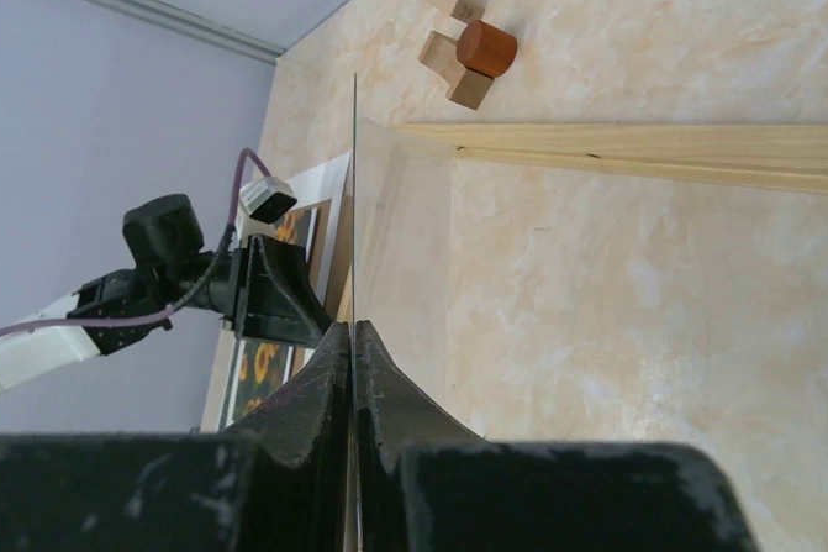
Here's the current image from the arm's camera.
Input: Compared to 8cm, is the small red-brown cylinder wider?
A: Yes B: No
Output: B
Input: Can you tell how far the small red-brown cylinder is from the camera?
A: 18cm B: 35cm
Output: B
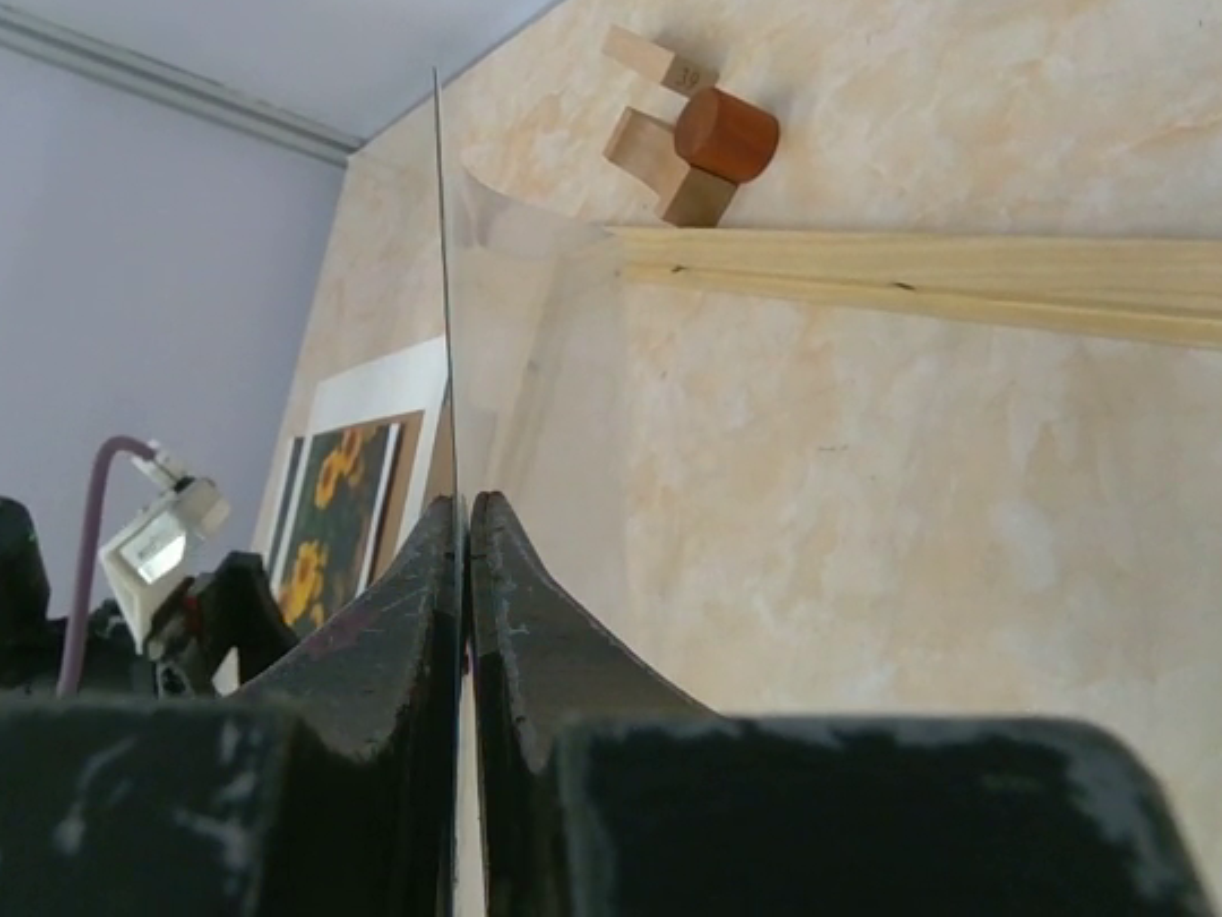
Input: Can you tell how far the small red-brown cylinder is from the camera?
A: 37cm B: 69cm C: 128cm
Output: A
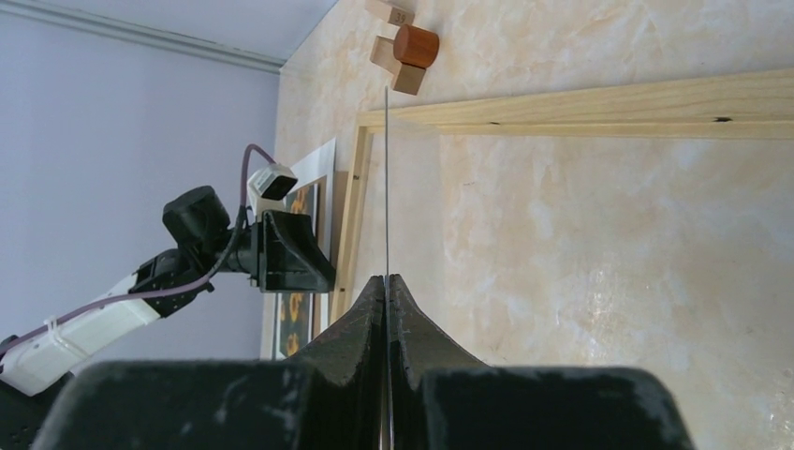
Input: Can you tell how far the small red-brown cylinder is from the camera?
A: 34cm B: 17cm
Output: A
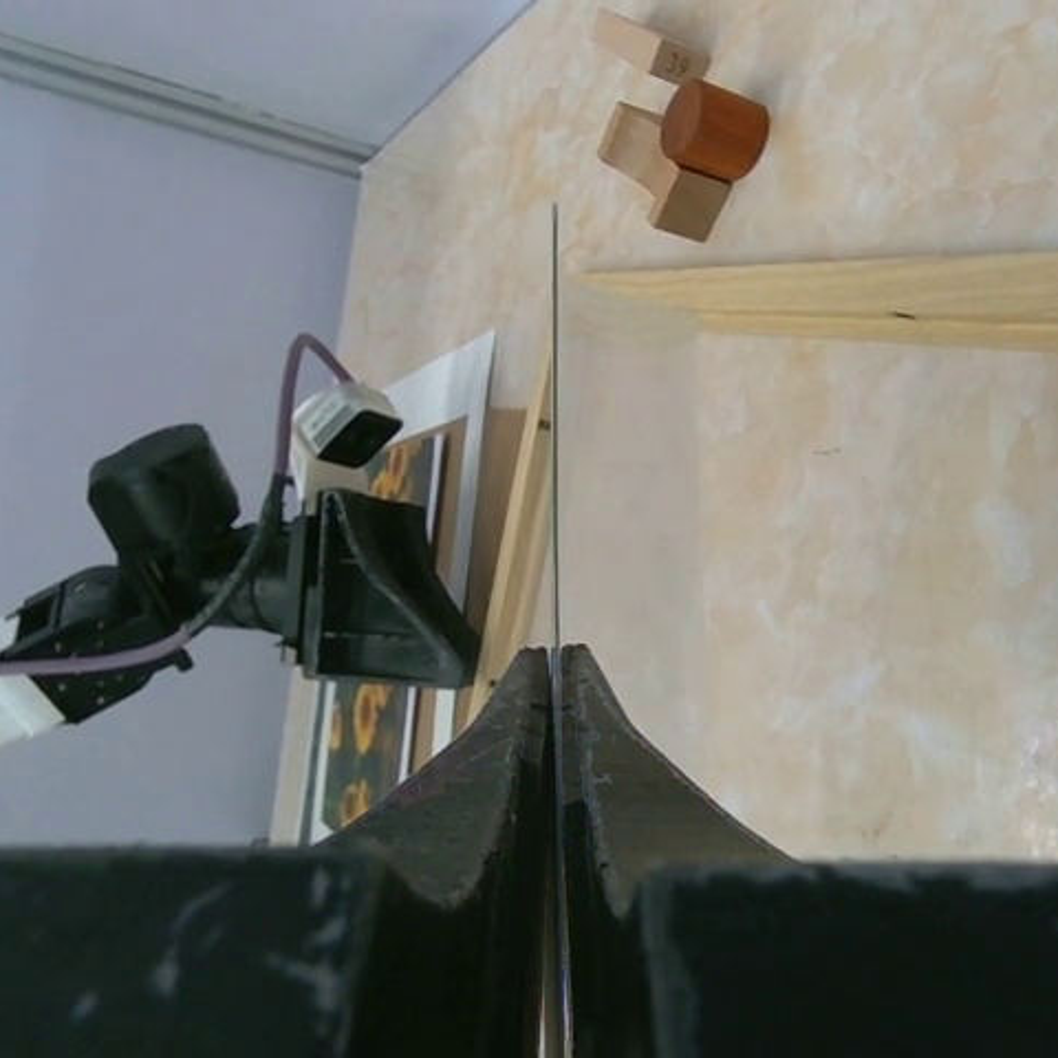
Input: Can you tell how far the small red-brown cylinder is from the camera?
A: 50cm B: 35cm C: 73cm
Output: B
